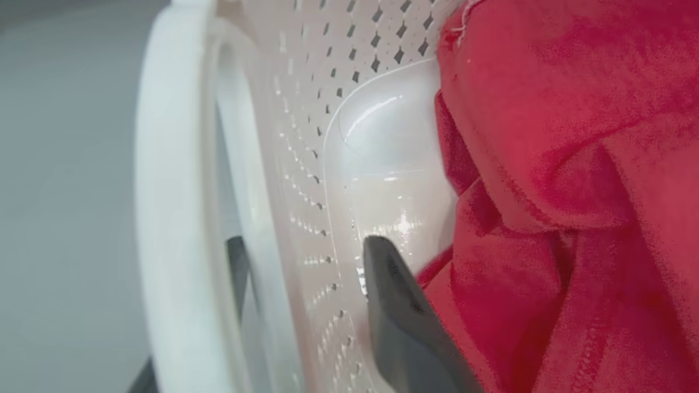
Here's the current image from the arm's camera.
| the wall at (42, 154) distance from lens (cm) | 22.9 |
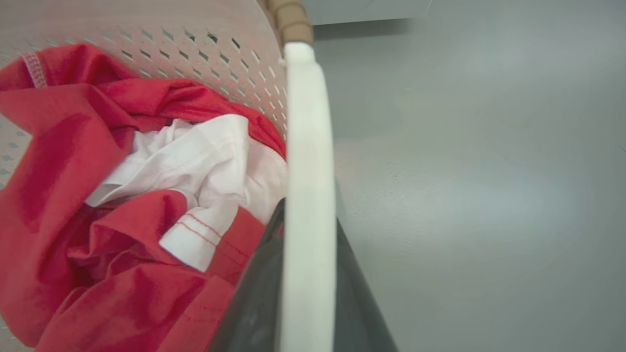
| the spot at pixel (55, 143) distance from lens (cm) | 15.5 |
